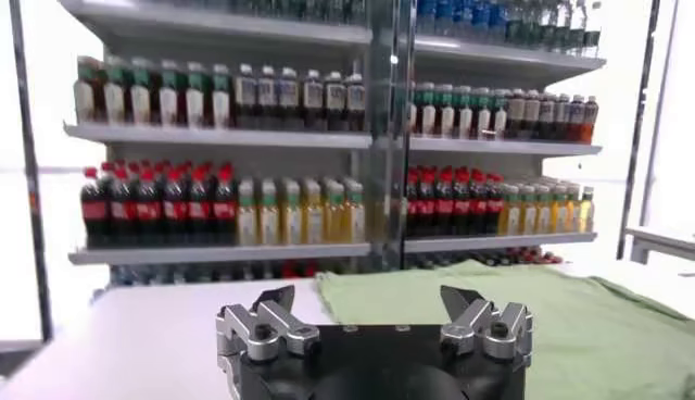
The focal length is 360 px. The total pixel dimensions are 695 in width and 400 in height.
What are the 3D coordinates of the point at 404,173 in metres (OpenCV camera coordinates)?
(0.167, -0.095, 1.058)

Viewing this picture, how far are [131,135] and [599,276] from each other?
1.135 meters

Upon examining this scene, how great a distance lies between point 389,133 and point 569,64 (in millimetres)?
855

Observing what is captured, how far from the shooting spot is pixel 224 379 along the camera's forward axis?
0.365 meters

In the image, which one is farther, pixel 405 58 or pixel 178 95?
pixel 405 58

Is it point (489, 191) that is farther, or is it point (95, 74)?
point (489, 191)

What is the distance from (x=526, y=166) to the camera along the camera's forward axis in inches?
69.97

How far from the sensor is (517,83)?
5.174ft

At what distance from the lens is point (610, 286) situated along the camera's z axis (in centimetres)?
73.0

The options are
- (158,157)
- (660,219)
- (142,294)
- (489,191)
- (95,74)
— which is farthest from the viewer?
(660,219)

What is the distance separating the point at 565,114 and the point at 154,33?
146.5 cm

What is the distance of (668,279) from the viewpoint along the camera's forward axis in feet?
2.686

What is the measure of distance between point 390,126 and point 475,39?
0.481 meters

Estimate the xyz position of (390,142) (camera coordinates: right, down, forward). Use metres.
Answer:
(0.129, -0.190, 1.087)

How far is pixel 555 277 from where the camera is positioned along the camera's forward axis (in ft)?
2.484

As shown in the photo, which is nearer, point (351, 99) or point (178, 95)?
point (178, 95)

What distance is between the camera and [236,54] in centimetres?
108.5

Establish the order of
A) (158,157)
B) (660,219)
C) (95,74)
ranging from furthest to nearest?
(660,219) > (158,157) > (95,74)

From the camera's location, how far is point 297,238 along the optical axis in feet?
3.313

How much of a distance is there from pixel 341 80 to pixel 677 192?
229.0 centimetres

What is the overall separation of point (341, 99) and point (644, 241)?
1.163m

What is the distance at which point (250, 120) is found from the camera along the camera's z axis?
977mm

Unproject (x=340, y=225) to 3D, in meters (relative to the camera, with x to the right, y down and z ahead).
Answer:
(-0.022, 0.059, 1.076)
